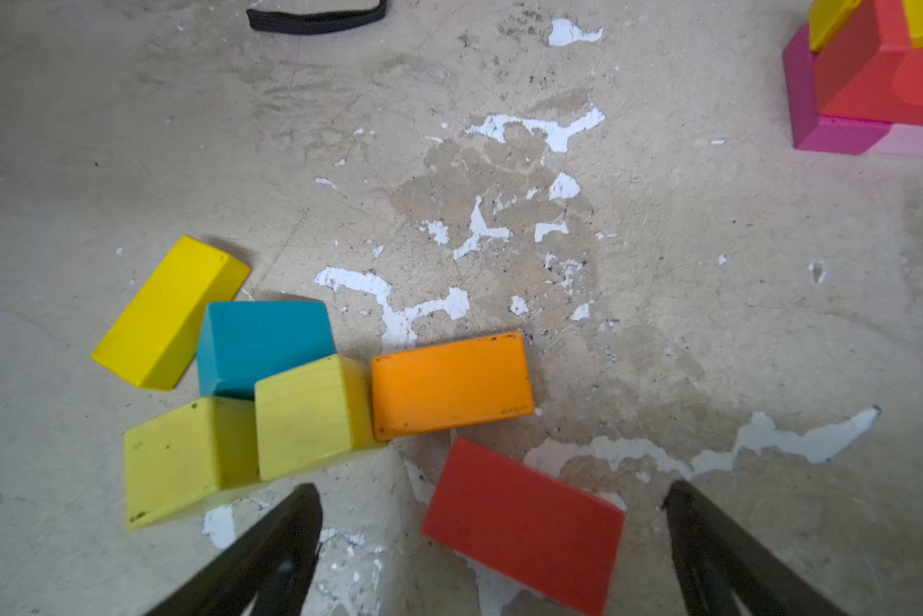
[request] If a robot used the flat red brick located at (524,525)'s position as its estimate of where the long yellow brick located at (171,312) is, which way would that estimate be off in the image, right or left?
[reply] right
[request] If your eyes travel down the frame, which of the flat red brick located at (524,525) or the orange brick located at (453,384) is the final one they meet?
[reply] the flat red brick
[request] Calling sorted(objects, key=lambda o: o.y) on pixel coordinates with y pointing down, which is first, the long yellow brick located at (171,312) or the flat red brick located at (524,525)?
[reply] the long yellow brick
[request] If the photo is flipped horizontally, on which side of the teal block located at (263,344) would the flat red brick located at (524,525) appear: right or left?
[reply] left
